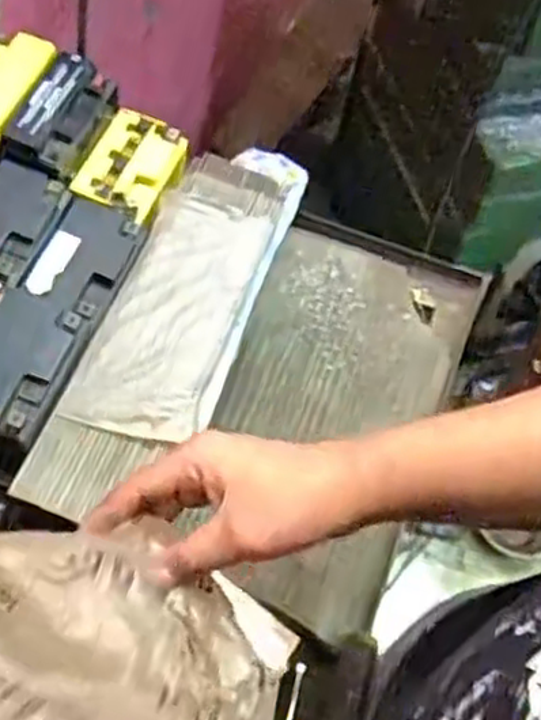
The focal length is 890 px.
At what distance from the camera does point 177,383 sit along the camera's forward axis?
2.205ft

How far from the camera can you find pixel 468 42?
1185 mm

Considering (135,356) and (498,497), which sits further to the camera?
(135,356)

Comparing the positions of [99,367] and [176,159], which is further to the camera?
[176,159]

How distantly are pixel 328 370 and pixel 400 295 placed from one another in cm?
10.9

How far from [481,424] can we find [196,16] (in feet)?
3.799

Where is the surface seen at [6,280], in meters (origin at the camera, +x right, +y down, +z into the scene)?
(-0.209, -0.063, 0.683)

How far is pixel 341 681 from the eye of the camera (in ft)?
2.105

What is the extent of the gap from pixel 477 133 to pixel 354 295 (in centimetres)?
48.4

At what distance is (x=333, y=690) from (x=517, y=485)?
0.835 feet

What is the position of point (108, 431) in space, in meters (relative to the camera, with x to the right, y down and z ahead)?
(-0.121, 0.052, 0.655)

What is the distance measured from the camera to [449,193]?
1259mm

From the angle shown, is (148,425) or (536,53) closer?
(148,425)

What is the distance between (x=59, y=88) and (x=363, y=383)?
1.208 feet

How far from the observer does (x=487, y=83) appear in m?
1.200

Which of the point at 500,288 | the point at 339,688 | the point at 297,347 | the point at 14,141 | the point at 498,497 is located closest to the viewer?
the point at 498,497

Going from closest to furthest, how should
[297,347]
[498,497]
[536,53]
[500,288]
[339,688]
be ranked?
[498,497] < [339,688] < [297,347] < [536,53] < [500,288]

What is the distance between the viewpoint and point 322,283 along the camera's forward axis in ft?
2.709

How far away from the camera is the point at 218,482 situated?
47.1 cm

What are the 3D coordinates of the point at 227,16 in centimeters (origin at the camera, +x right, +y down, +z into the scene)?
(-7.4, -59.5, 149.5)

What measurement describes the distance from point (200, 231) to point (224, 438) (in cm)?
29.5

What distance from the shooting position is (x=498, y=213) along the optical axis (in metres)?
1.267

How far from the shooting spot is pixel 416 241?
138.8 centimetres
